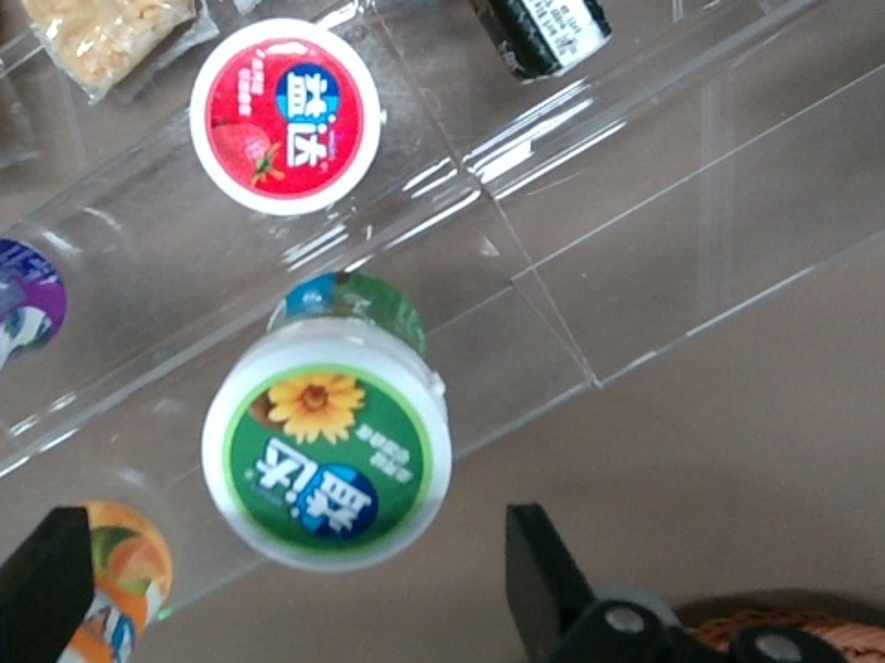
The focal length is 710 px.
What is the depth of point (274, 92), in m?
0.200
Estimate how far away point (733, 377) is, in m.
0.383
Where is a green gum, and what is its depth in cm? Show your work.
Pixel: (327, 443)
Opposite edges: (241, 358), (441, 504)
Span in the image = sqrt((441 - 241)^2 + (504 - 358)^2) = 248 px
True span: about 5.5 cm
Depth = focal length * true span / span in the image = 710 * 5.5 / 248 = 15.7 cm
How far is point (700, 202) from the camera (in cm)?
36.5
